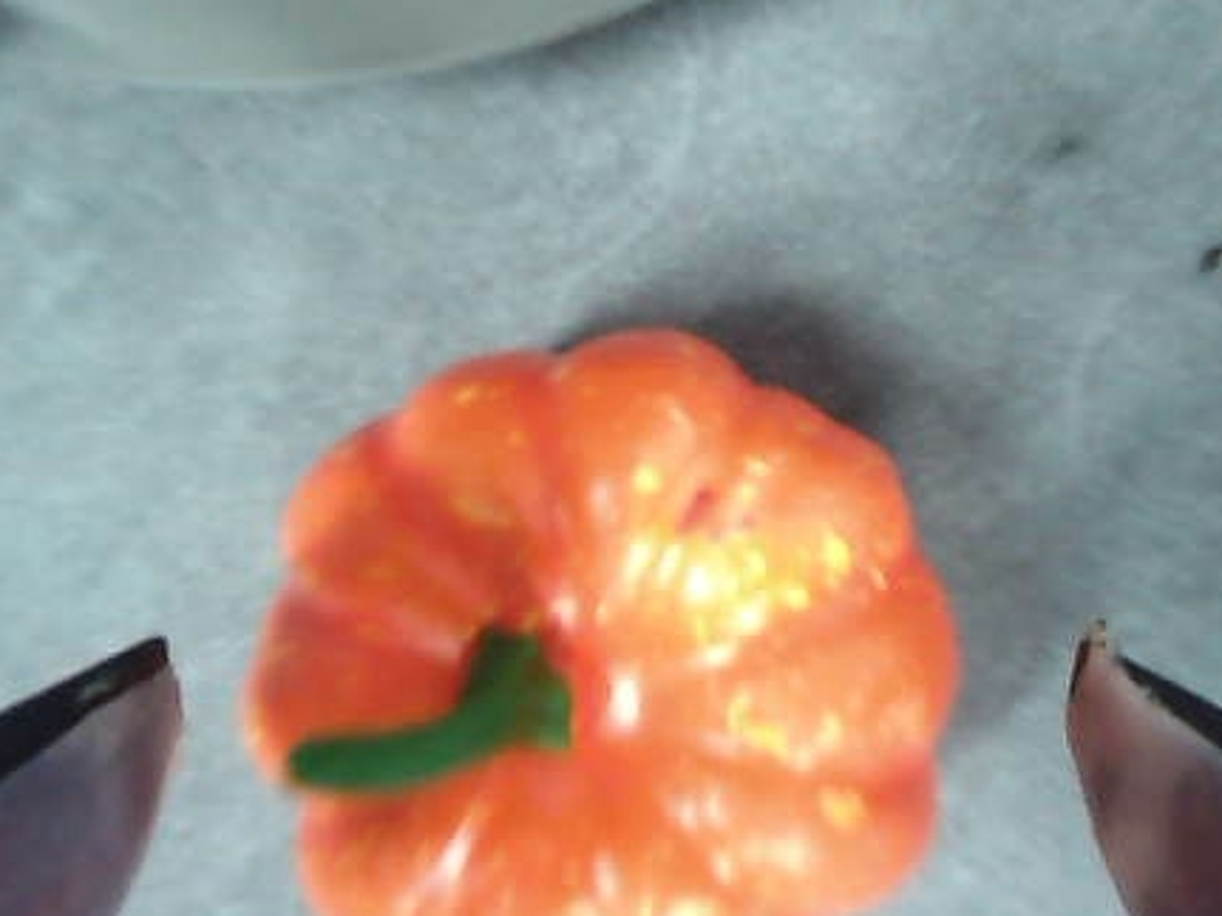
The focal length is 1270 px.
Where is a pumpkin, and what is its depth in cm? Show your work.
Pixel: (608, 673)
Edges: (251, 748), (953, 631)
Span in the image = sqrt((953 - 251)^2 + (748 - 631)^2) = 712 px
Physical span: about 7.9 cm
Depth = focal length * physical span / span in the image = 1270 * 7.9 / 712 = 14.1 cm
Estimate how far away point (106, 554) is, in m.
0.196
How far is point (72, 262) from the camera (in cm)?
19.5
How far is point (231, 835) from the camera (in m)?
0.195
